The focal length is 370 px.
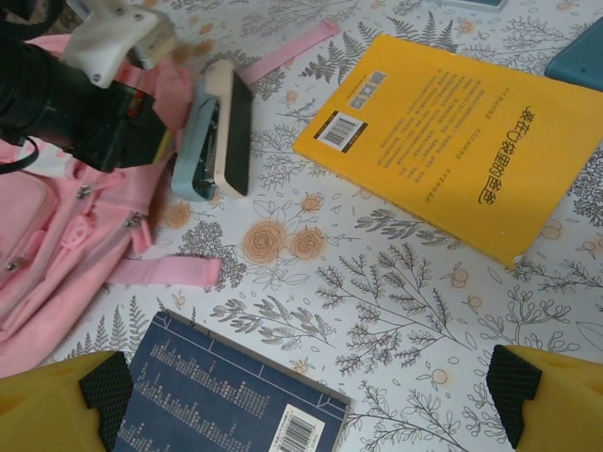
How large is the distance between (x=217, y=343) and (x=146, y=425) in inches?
3.23

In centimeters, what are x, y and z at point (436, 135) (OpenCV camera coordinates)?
(10.6, -7.2, 29.3)

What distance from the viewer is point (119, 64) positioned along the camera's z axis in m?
0.27

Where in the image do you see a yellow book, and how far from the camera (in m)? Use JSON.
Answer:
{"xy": [471, 142], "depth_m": 0.280}

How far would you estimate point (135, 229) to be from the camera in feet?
1.17

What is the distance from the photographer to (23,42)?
0.23m

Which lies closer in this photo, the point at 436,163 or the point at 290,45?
the point at 436,163

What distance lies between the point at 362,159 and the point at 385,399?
0.601 feet

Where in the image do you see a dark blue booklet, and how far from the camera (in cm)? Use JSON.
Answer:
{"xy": [218, 395], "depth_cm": 27.3}

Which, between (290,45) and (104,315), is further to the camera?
(290,45)

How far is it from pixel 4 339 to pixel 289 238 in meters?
0.29

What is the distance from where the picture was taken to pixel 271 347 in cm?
28.3

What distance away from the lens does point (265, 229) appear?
0.33 m

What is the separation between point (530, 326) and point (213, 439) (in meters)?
0.23

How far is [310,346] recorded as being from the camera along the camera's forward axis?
0.27 meters

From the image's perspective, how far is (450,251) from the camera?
267 mm

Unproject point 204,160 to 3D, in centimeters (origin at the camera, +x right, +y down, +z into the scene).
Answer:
(-9.5, -6.3, 35.3)

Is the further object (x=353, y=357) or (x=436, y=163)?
(x=436, y=163)

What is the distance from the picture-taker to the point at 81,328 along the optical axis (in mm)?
356
